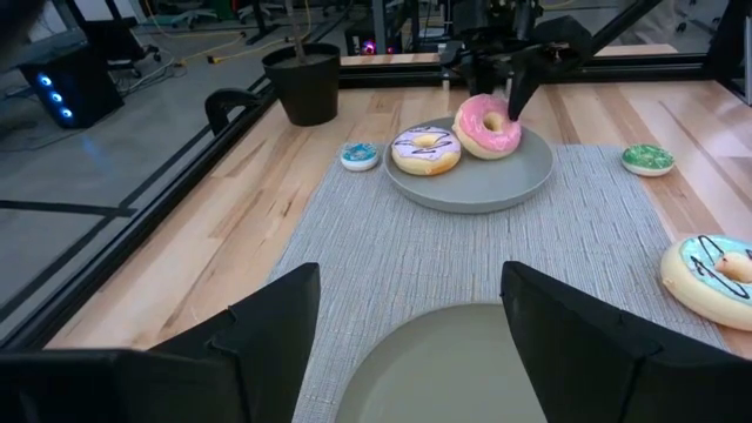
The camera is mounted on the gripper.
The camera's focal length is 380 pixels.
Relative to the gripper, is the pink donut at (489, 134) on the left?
no

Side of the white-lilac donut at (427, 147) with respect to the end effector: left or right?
right

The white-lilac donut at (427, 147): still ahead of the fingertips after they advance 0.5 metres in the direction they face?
no

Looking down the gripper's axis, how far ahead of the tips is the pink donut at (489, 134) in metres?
0.361

